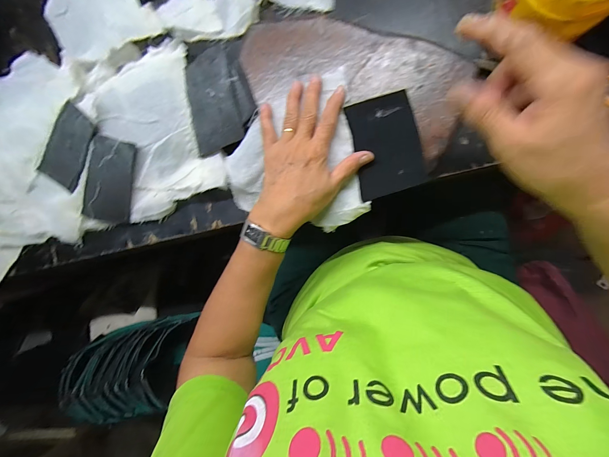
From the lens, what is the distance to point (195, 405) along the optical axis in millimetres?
252

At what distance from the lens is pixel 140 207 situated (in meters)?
0.37

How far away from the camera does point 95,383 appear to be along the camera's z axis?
52.7 centimetres

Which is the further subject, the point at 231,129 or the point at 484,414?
the point at 231,129

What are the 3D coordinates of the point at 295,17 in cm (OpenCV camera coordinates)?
(-1.0, -25.3, 31.7)

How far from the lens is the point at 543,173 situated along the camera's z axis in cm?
18.5

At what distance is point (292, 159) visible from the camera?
292mm

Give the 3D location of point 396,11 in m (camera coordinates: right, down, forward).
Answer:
(0.109, -0.257, 0.313)

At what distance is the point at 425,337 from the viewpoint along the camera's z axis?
0.21m

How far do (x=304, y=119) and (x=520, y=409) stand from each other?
0.30 metres

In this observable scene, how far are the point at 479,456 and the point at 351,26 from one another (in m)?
0.40

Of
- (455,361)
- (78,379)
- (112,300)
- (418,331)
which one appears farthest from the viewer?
(112,300)

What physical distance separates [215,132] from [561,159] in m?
0.33

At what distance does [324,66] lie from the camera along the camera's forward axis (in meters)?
0.31

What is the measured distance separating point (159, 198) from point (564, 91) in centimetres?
41.3

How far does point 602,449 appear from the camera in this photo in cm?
13.0

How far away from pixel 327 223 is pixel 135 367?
0.47 meters

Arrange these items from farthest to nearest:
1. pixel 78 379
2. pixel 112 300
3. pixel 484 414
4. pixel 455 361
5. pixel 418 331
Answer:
pixel 112 300 → pixel 78 379 → pixel 418 331 → pixel 455 361 → pixel 484 414

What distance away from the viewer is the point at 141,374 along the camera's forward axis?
1.588 feet

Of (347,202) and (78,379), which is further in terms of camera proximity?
(78,379)

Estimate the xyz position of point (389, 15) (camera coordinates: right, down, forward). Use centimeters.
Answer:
(10.0, -25.3, 31.4)

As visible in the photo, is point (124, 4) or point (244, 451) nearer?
point (244, 451)

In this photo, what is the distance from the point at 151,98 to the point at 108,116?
0.06 metres
